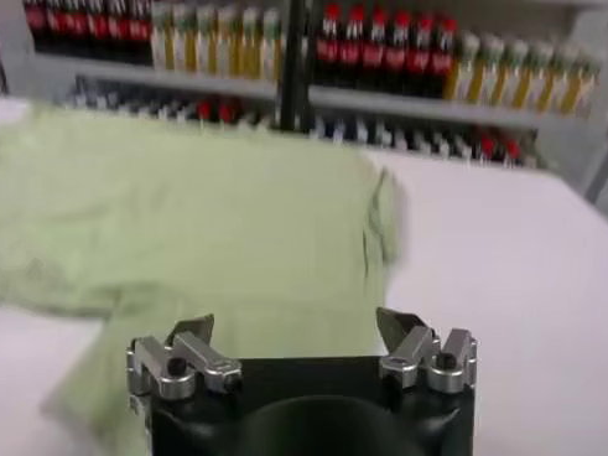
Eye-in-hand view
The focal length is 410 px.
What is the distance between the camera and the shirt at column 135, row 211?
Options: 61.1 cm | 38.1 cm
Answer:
38.1 cm
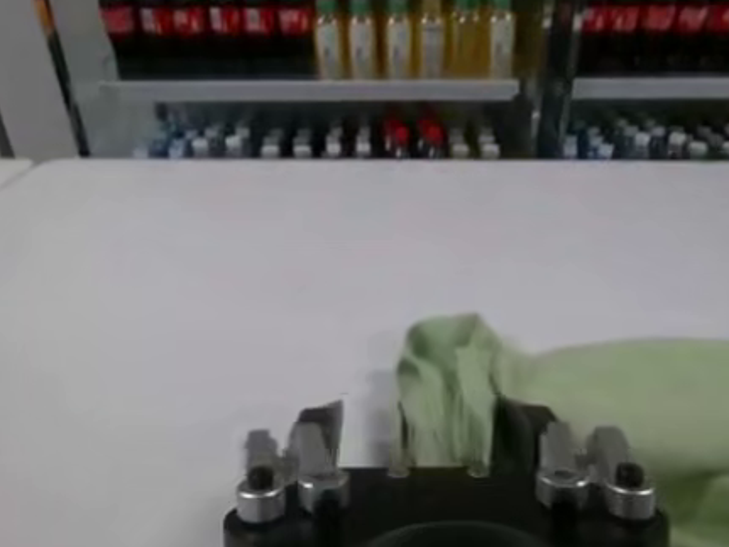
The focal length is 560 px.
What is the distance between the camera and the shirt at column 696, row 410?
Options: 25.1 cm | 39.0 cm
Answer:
25.1 cm
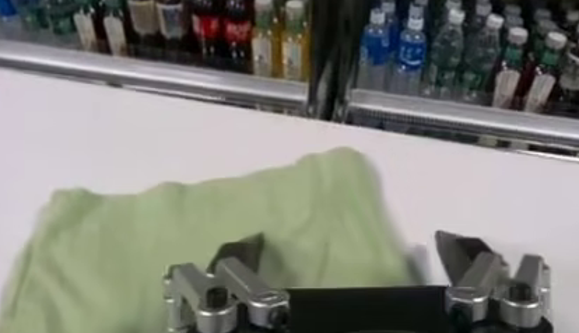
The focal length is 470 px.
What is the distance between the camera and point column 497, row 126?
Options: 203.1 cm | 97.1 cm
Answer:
97.1 cm
